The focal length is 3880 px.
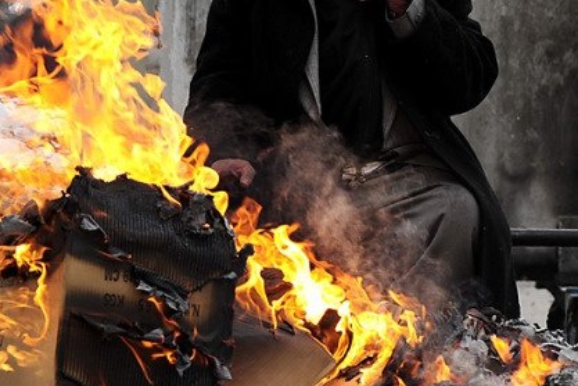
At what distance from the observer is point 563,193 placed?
14.3 meters

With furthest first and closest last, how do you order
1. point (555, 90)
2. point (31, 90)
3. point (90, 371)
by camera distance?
point (555, 90) → point (31, 90) → point (90, 371)

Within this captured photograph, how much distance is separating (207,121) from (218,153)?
158mm

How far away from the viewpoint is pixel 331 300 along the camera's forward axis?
396 inches

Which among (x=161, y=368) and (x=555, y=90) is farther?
(x=555, y=90)

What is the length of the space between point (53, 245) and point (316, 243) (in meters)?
1.79

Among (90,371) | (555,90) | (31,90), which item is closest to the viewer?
(90,371)

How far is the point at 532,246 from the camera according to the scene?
522 inches

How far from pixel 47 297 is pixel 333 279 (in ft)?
5.17

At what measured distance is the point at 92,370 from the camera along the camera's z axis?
8686mm

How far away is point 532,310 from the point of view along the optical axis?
672 inches

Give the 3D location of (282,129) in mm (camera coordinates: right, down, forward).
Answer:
(-20, -178, 10945)

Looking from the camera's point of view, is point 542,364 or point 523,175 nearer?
point 542,364

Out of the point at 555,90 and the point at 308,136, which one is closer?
the point at 308,136

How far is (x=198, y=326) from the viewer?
29.3 ft

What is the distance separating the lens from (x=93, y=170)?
9.44 metres

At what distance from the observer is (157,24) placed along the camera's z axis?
15.2 m

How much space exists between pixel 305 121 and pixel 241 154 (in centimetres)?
21

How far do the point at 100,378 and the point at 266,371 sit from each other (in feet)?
3.02

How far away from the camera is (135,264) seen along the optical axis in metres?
8.82

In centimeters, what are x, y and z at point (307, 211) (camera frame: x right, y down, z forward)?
(5, 5, 1069)

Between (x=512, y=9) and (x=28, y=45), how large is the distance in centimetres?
396

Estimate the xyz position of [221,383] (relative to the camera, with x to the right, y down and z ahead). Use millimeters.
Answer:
(-156, 439, 8942)
